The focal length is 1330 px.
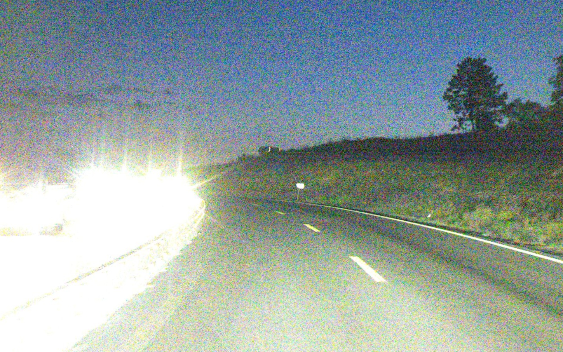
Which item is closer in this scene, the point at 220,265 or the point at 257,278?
the point at 257,278

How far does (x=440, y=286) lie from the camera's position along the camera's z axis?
764 inches

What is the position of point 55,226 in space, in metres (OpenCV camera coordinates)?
(-5.78, 1.28, 34.14)

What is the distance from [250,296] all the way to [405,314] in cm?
265

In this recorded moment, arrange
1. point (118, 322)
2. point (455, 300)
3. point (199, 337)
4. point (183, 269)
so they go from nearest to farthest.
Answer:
point (199, 337) → point (118, 322) → point (455, 300) → point (183, 269)

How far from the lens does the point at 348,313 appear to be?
15.2m

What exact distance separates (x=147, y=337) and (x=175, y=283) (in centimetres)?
648

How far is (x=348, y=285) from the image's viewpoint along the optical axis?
19.3 meters

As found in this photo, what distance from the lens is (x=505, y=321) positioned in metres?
14.8

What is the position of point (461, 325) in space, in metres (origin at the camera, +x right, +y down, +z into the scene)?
(1.92, 1.59, 14.20)

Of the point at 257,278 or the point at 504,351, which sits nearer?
the point at 504,351

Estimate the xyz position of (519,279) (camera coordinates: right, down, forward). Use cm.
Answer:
(379, 164, 2110)

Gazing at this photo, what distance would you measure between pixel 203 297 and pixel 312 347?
5.22 metres

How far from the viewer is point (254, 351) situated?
11853mm

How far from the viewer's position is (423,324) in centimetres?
1420

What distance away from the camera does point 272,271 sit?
871 inches

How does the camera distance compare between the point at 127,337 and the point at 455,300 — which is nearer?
the point at 127,337

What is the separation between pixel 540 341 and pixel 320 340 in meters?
2.15

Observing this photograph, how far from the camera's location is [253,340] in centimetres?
1258

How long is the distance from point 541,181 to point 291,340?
55.0 meters

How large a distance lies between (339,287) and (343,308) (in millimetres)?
3109

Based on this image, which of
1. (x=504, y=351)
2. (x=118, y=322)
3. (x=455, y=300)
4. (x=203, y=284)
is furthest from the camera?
(x=203, y=284)

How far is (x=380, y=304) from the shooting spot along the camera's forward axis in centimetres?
1641
